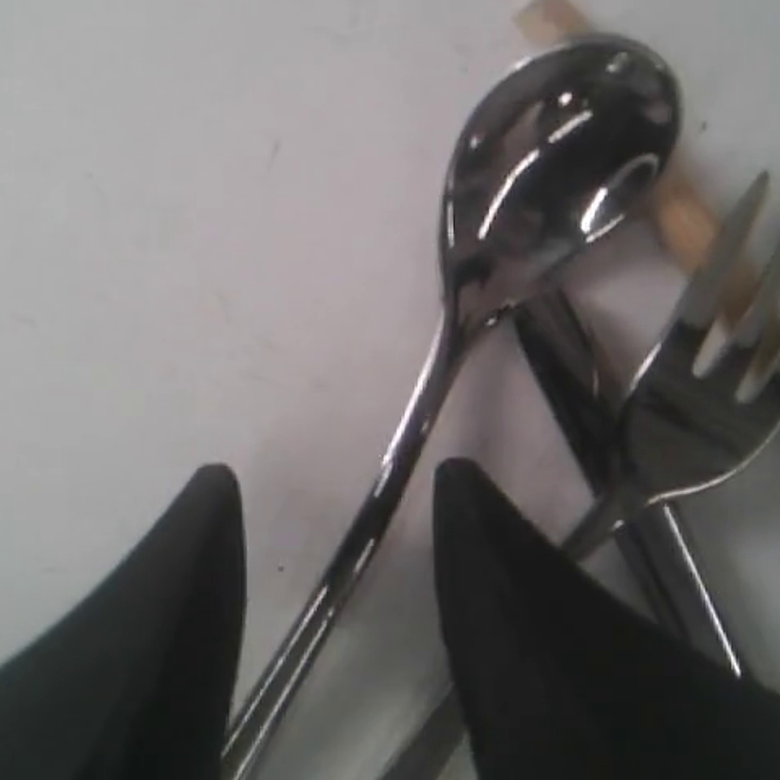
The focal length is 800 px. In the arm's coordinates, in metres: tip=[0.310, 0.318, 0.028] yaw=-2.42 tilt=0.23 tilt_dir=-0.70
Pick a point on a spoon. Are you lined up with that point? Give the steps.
Spoon: pixel (522, 181)
Where the gripper would land: (324, 513)
Offset right in the image ~ 0.031 m
Offset up in the image ~ 0.059 m
Image right, in the arm's axes = (cos(yaw), sin(yaw)) = (cos(-2.42), sin(-2.42)) = (-0.751, -0.661)
Image up, in the arm's axes = (-sin(yaw), cos(yaw)) = (0.661, -0.751)
Move = offset right * image right + offset up * image up = 0.031 * (-0.751, -0.661) + 0.059 * (0.661, -0.751) = (0.016, -0.065) m
New position = tip + move = (0.310, 0.318) + (0.016, -0.065) = (0.326, 0.253) m
Length of the move = sqrt(0.016**2 + (-0.065)**2) = 0.067 m
Lined up (within 0.02 m)? 0.067 >= 0.02, so no
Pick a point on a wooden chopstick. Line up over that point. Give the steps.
Wooden chopstick: pixel (693, 220)
Where the gripper would land: (324, 513)
Offset right in the image ~ 0.062 m
Offset up in the image ~ 0.054 m
Image right, in the arm's axes = (cos(yaw), sin(yaw)) = (cos(-2.42), sin(-2.42)) = (-0.751, -0.661)
Image up, in the arm's axes = (-sin(yaw), cos(yaw)) = (0.661, -0.751)
Move = offset right * image right + offset up * image up = 0.062 * (-0.751, -0.661) + 0.054 * (0.661, -0.751) = (-0.011, -0.082) m
New position = tip + move = (0.310, 0.318) + (-0.011, -0.082) = (0.299, 0.236) m
Length of the move = sqrt((-0.011)**2 + (-0.082)**2) = 0.083 m
Lined up before the move (within 0.02 m)? 0.083 >= 0.02, so no
